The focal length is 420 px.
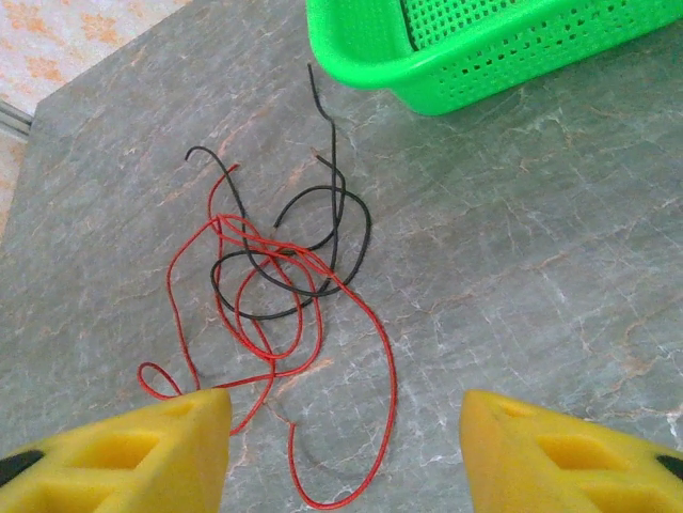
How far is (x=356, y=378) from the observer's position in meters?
0.292

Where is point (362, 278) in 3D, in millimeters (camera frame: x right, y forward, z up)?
(12, 314, -19)

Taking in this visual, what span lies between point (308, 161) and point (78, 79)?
0.541 meters

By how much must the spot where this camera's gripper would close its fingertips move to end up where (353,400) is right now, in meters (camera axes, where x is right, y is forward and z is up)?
(0.005, 0.195, -0.067)

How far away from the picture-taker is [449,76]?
0.257m

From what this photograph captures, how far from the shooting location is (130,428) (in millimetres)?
72

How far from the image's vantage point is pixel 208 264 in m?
0.398

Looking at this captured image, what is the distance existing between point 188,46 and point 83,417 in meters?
0.455

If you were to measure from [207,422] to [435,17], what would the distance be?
0.366m

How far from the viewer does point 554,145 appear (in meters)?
0.275

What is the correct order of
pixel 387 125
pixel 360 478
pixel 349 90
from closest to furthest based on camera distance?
pixel 360 478, pixel 387 125, pixel 349 90

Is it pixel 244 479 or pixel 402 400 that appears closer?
pixel 402 400

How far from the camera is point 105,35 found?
618 millimetres

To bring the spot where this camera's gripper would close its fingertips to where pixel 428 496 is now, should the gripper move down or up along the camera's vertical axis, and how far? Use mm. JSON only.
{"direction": "down", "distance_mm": 110}

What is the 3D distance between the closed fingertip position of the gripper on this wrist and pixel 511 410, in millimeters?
35

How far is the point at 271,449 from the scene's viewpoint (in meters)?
0.307

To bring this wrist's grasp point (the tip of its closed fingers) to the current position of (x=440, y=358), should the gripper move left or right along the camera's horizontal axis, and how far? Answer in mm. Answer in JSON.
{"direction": "right", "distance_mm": 61}

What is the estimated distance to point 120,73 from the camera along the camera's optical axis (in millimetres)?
609

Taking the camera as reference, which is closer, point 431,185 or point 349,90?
point 431,185

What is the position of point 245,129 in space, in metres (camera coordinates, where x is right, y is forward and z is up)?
(-0.103, 0.431, 0.127)

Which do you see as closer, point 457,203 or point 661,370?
point 661,370

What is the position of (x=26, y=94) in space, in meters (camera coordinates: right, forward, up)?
(-0.551, 0.713, 0.273)

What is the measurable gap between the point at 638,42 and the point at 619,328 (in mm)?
187

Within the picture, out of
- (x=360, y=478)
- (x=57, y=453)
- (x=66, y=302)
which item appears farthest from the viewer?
(x=66, y=302)

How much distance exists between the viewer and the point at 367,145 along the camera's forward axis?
349mm

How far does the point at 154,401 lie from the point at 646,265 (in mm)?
395

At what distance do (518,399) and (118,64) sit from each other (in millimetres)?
687
